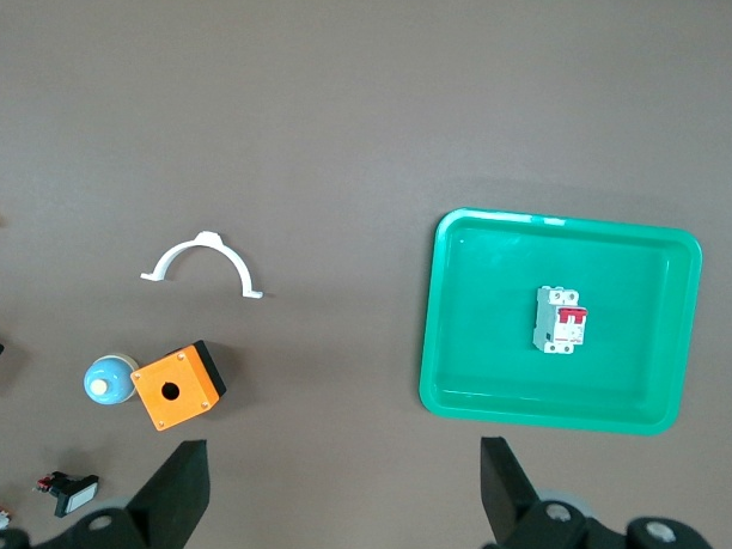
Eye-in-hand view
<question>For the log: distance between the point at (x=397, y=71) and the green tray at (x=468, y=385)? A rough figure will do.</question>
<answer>0.41 m.</answer>
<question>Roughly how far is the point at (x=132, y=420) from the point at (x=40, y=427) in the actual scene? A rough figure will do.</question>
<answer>0.12 m.</answer>
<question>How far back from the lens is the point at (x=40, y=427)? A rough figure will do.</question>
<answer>0.62 m.</answer>
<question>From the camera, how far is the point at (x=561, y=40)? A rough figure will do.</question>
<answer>0.57 m.</answer>
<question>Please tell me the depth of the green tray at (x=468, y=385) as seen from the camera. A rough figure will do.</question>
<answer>0.60 m.</answer>
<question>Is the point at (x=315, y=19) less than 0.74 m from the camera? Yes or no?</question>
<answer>Yes.</answer>
